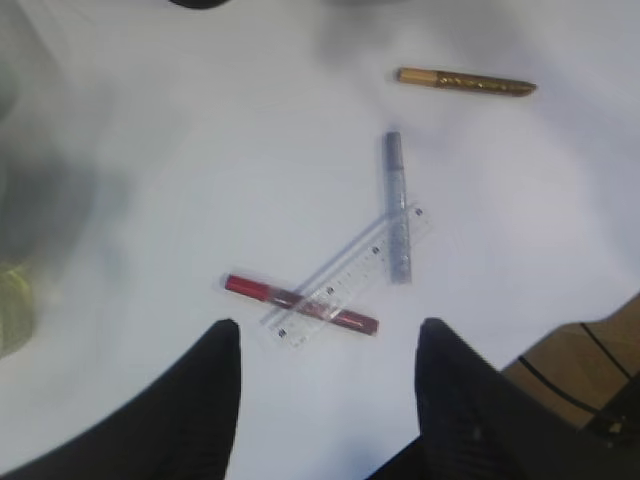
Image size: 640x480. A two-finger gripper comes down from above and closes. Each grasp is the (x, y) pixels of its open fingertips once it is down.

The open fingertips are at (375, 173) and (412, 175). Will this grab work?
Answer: Yes

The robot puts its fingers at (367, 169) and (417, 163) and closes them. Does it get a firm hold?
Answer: Yes

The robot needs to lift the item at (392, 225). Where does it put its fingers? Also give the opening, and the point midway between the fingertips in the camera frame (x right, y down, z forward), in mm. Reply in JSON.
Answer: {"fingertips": [[376, 193], [417, 197]], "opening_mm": 37, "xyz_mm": [64, -23, 417]}

